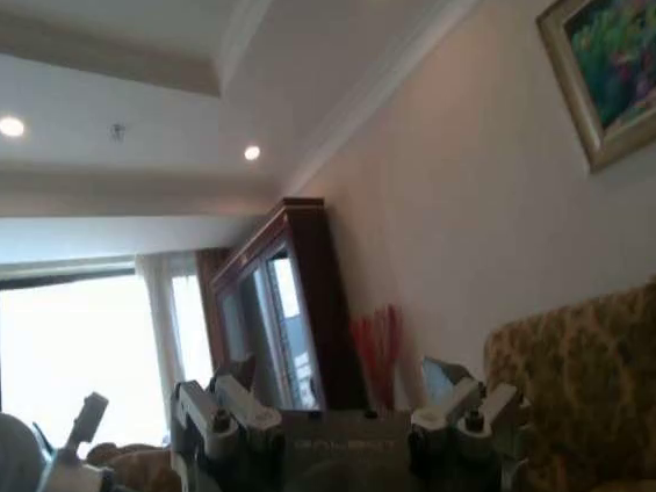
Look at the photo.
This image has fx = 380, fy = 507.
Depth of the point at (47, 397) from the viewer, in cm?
about 325.5 centimeters
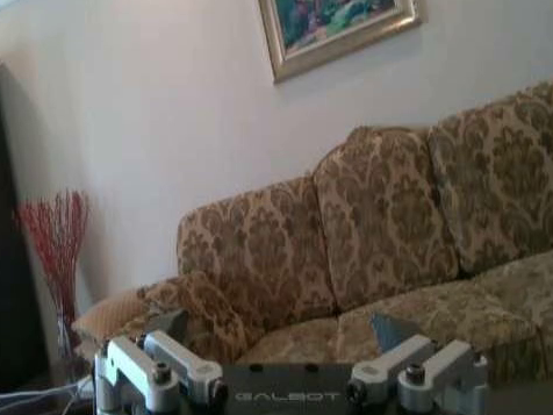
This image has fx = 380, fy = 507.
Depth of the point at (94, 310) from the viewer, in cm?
about 182.6 centimeters
